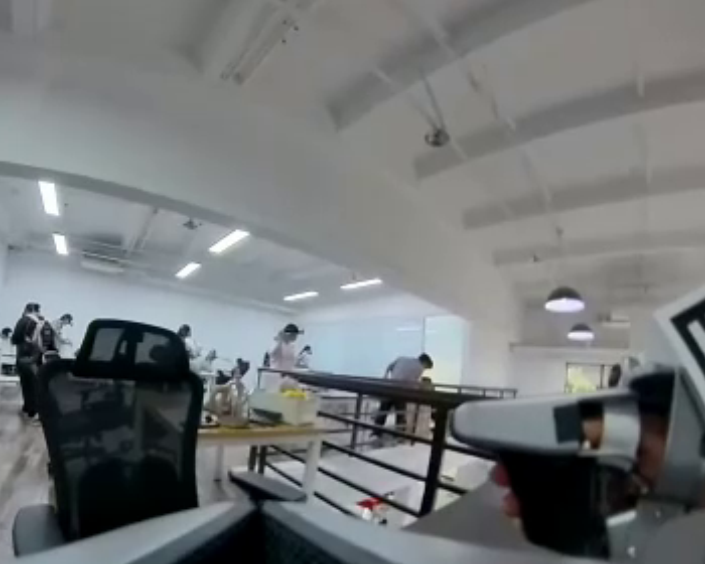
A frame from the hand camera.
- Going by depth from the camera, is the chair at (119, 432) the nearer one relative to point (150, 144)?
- Yes
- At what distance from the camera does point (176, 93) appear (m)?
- 2.07 metres
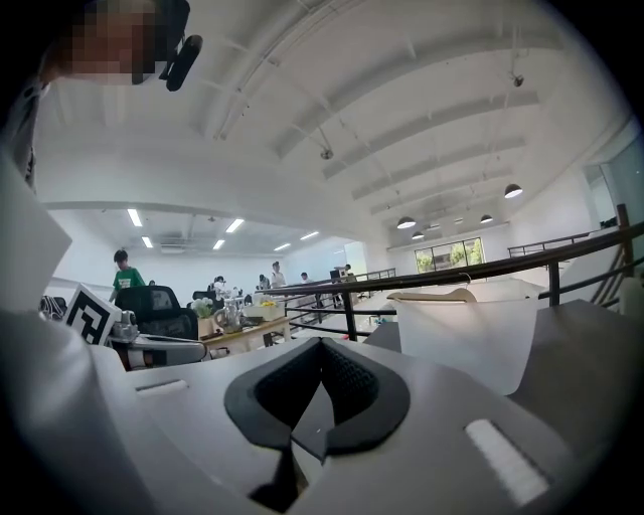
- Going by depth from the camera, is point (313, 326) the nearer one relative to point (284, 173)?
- Yes
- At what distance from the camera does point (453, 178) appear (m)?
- 3.70 metres
